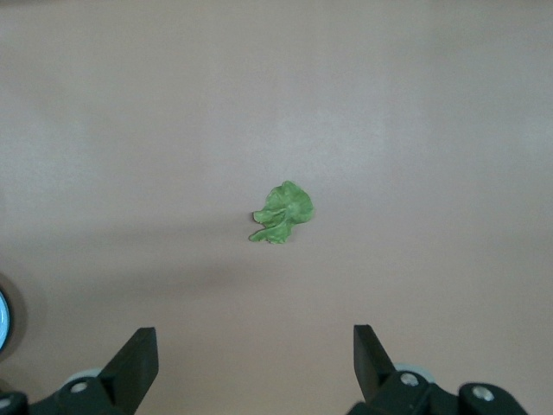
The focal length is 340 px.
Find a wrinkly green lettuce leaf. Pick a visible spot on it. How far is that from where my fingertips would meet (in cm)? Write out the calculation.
Where the fingertips would meet: at (256, 330), depth ≈ 16.4 cm
Wrinkly green lettuce leaf: at (289, 207), depth ≈ 59.8 cm
Ahead = object depth - fingertip depth = 59.8 - 16.4 = 43.4 cm
Right of the fingertips ≈ 2.9 cm
Down from the fingertips ≈ -6.1 cm
Distance = √(ahead² + right² + down²) = √(43.4² + 2.9² + (-6.1)²) = 43.9 cm
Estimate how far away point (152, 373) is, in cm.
14.9
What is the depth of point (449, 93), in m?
0.611
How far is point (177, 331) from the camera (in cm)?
62.2
